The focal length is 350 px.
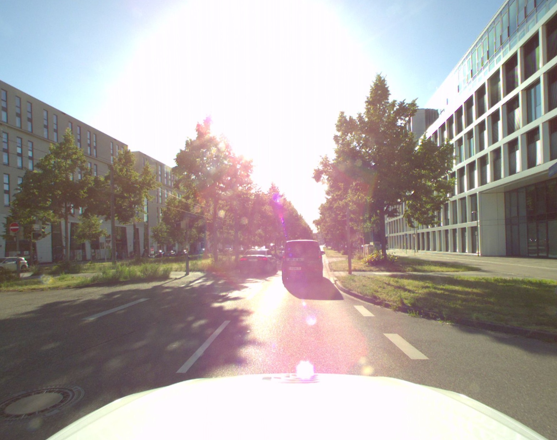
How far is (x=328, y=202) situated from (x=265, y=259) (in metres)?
45.2

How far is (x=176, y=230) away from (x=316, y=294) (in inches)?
1410

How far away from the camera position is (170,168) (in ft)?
73.5

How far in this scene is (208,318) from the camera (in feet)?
23.8

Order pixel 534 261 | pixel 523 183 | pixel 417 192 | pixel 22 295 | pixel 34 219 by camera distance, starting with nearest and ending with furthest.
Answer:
pixel 22 295 → pixel 417 192 → pixel 534 261 → pixel 523 183 → pixel 34 219

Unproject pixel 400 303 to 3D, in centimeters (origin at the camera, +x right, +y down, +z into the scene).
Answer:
(305, 206, 844)

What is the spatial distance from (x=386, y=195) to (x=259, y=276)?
8.35 m

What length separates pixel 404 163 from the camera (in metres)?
20.8

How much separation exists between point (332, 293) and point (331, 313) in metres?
3.35

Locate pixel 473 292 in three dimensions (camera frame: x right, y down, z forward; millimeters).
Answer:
(5695, 2089, 9804)

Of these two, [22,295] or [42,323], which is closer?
[42,323]

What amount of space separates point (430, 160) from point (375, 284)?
33.7 feet

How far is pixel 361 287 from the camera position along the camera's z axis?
37.3 feet

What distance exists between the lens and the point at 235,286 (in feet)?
41.9

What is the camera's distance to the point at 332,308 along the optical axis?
27.2 feet

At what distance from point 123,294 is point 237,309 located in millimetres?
5088

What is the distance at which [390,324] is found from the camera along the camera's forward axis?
6594mm

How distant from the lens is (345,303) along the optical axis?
913 centimetres

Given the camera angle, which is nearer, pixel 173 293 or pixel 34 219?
pixel 173 293

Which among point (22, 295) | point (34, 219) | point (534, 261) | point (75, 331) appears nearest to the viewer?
point (75, 331)

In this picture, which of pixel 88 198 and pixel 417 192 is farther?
pixel 88 198

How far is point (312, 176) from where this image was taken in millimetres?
23559

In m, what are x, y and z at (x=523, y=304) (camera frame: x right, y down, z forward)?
(5.57, 1.91, 7.60)
